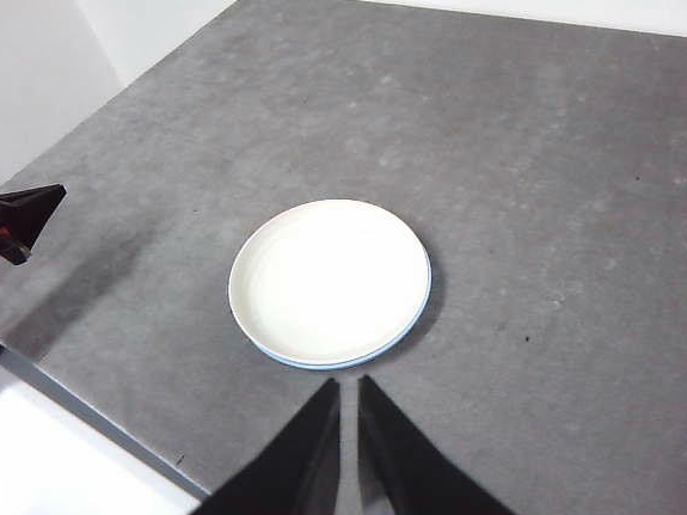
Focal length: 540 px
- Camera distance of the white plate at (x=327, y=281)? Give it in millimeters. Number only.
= 565
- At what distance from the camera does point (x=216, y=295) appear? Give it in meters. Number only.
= 0.592
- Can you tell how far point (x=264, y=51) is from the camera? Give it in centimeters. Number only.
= 89.8
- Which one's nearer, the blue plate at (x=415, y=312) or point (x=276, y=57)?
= blue plate at (x=415, y=312)
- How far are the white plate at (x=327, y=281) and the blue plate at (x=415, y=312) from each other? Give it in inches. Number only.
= 4.1
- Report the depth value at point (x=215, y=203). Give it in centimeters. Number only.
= 68.6
